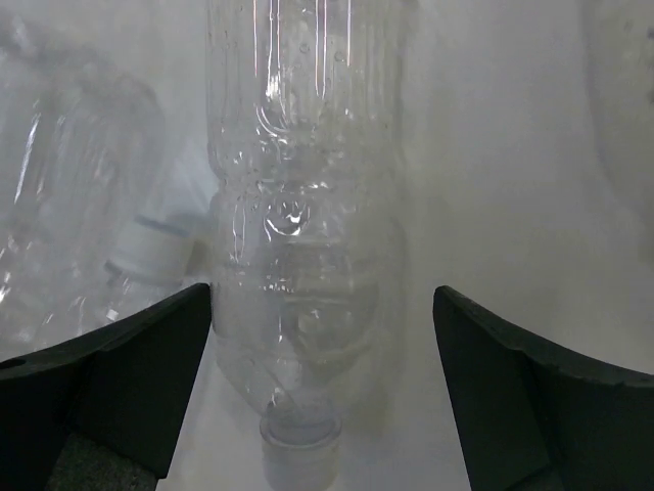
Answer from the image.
Tell me whether the jaws would still fall short of the bottle at (302, 76) once pushed 0.058 metres along their axis. Yes or no?
Yes
lateral offset of the bottle at (302, 76) from the gripper fingers? Report lengths in meters. Reply in plain English.
Something like 0.008 metres left.
